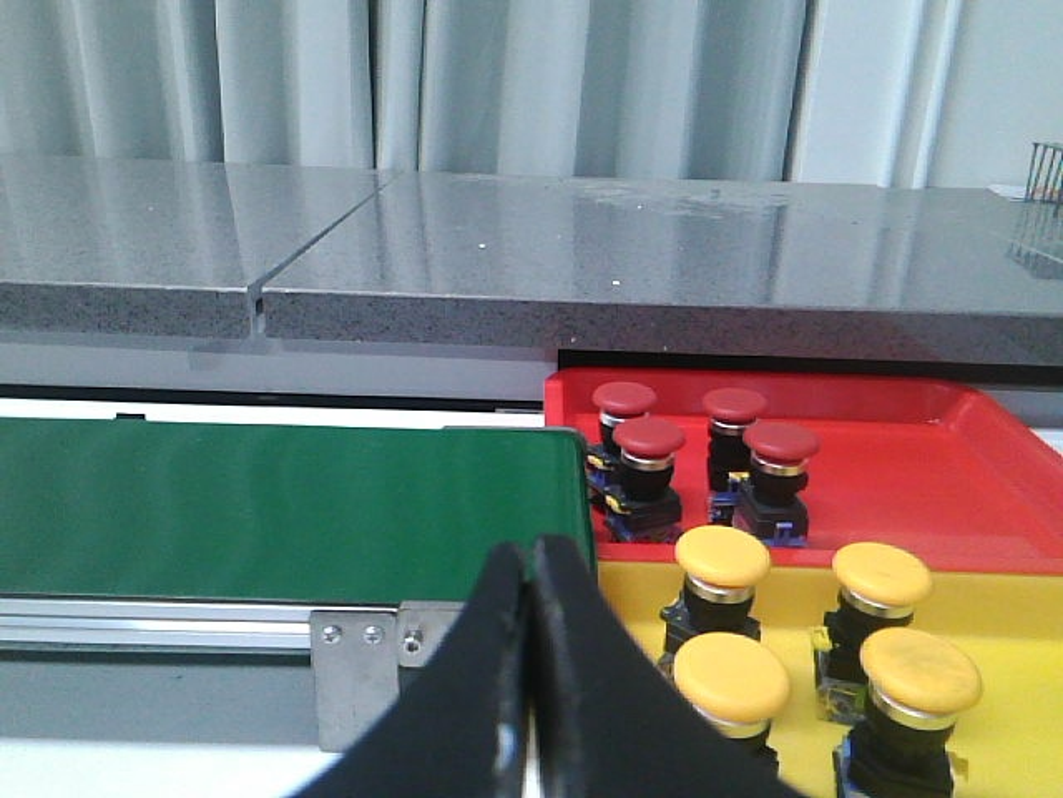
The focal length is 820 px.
The round red mushroom-head button near x=651, y=439 is the target. Which way does the yellow tray near x=1005, y=619 have to move in the image to reach it, right or left? left
To get the yellow button near x=718, y=556 over to the red tray near x=924, y=466, would it have to move closer to the camera or farther from the camera? farther
Find the yellow tray near x=1005, y=619 in the image. Is the yellow button near x=718, y=556 to the right or left of it? left
